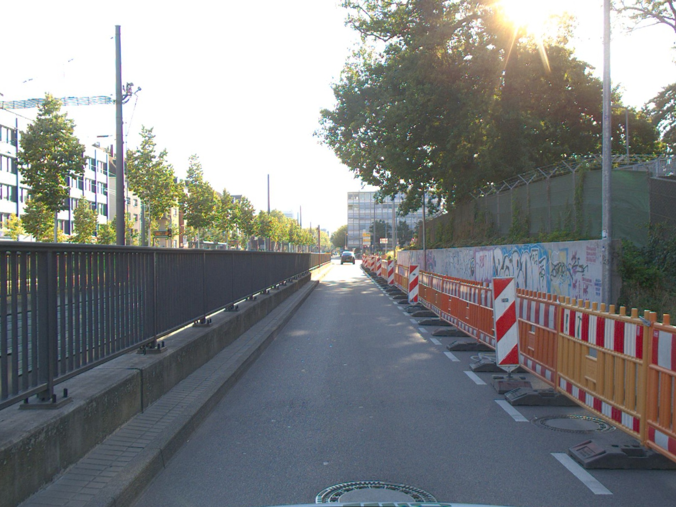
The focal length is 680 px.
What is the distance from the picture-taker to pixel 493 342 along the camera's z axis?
10.8m

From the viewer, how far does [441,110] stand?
116ft

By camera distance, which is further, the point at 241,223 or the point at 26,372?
the point at 241,223

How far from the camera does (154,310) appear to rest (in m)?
6.83

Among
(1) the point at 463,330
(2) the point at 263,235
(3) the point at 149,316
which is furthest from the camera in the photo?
(2) the point at 263,235

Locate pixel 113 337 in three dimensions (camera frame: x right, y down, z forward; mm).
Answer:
(-1836, 659, 5666)

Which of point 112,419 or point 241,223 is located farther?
point 241,223

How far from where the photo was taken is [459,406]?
7076 mm

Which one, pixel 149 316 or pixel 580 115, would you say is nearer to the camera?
pixel 149 316

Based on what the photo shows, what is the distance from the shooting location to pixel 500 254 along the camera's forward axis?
70.0ft

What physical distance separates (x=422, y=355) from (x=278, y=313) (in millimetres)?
6089

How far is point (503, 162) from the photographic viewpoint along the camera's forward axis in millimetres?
35338

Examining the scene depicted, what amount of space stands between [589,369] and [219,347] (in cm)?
500

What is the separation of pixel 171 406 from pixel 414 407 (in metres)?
2.43

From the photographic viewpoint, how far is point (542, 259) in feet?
55.7

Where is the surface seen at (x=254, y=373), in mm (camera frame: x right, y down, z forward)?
(-1096, 1496, 8984)

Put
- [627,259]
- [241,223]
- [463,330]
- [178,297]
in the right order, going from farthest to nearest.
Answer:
[241,223], [463,330], [627,259], [178,297]

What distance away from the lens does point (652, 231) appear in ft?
46.6

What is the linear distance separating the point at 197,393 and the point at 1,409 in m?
3.24

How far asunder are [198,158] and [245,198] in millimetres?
19870

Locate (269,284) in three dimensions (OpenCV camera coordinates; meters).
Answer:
(-1.73, 0.76, 17.37)

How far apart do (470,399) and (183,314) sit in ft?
11.3

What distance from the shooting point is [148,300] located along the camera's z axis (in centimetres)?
676
